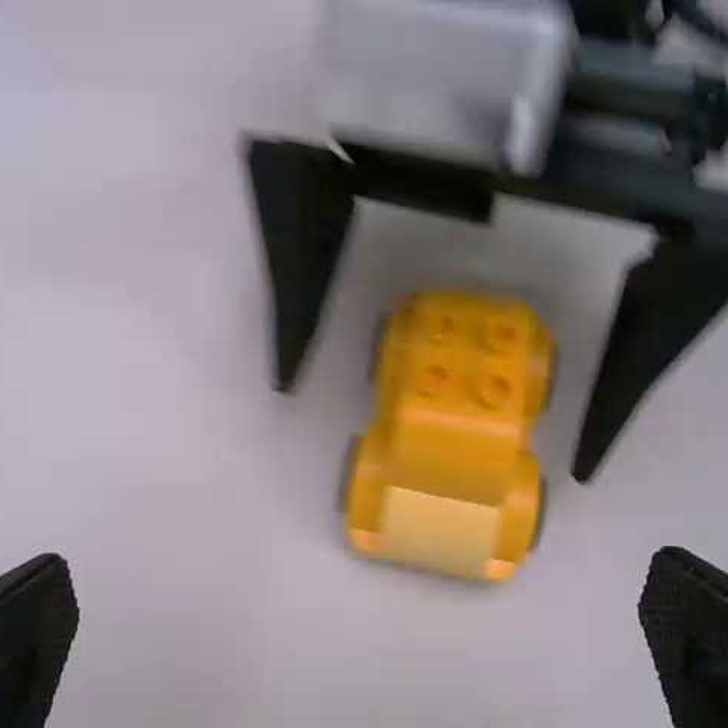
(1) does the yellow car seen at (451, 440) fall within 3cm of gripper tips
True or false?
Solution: False.
